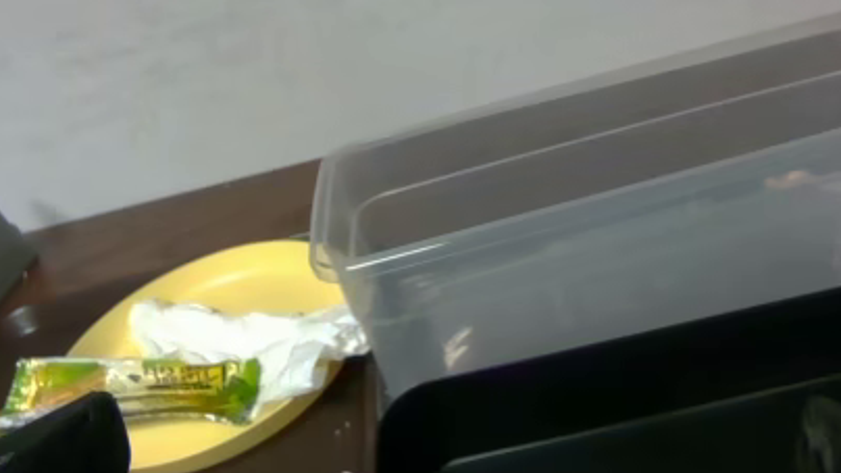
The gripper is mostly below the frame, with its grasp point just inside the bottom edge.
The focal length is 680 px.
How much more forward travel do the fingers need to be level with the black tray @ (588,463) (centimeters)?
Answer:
14.1 centimeters.
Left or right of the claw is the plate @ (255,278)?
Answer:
Left.
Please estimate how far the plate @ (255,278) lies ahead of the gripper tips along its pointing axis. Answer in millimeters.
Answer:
328 millimeters.
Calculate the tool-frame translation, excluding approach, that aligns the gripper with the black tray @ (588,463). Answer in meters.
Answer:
0.057 meters right / 0.142 meters down.
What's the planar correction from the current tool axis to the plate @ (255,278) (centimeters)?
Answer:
13.5 centimeters left / 16.3 centimeters down.
